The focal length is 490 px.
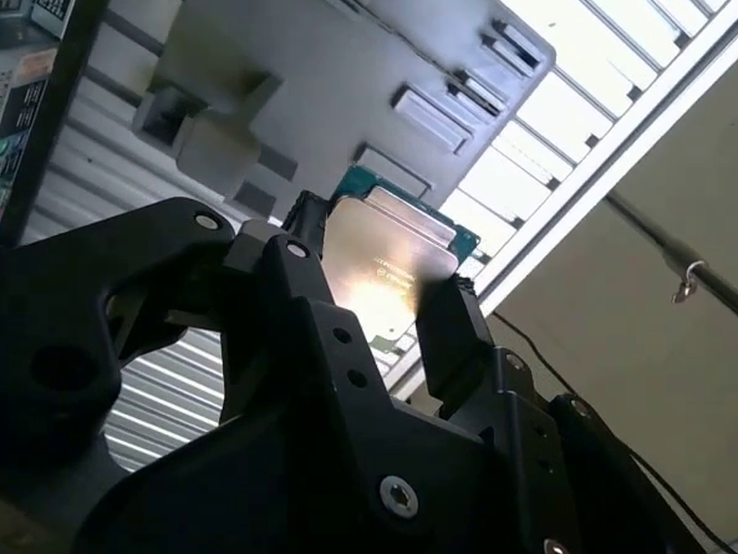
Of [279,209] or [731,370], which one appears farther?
[731,370]

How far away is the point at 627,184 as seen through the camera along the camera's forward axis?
1248mm

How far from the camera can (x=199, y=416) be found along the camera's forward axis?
0.495 metres

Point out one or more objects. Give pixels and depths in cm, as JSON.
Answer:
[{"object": "cpu", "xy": [385, 265], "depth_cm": 14.6}]

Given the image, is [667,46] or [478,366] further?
[667,46]

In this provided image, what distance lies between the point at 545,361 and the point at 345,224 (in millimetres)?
1505

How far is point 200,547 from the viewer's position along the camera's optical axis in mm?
55

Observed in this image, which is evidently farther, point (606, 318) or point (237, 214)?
point (606, 318)

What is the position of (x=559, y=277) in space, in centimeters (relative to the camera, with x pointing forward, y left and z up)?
(136.3, -52.7, 0.0)

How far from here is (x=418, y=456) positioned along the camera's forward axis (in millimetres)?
71

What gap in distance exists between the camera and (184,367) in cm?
46.2

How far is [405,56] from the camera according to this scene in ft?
1.048

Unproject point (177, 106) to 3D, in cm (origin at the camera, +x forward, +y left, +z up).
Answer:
(32.1, 12.6, 11.2)

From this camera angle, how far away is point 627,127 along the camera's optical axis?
0.353 metres

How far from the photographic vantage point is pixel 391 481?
63mm

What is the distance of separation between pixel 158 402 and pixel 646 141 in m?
0.485

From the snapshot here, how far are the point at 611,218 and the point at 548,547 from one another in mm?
1364

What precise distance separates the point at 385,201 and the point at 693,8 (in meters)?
0.314
